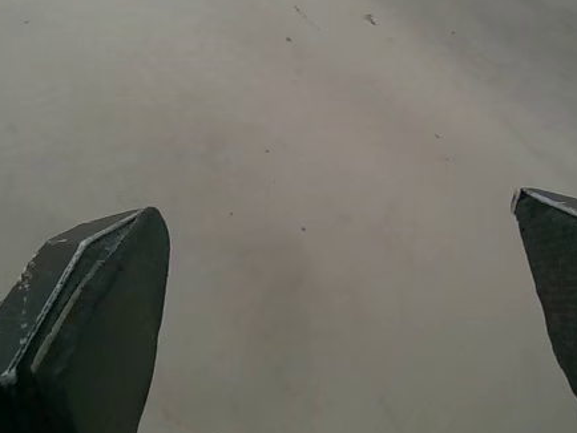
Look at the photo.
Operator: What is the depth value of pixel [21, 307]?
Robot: Pixel [21, 307] appears at a camera distance of 6.3 cm.
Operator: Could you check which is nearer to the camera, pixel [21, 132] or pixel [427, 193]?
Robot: Of pixel [21, 132] and pixel [427, 193], the camera is closer to pixel [21, 132].
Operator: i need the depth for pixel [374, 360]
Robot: The image puts pixel [374, 360] at a depth of 13.9 cm.
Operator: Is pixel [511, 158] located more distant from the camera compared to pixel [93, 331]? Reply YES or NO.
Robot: YES
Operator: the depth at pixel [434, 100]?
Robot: Pixel [434, 100] has a depth from the camera of 20.9 cm.
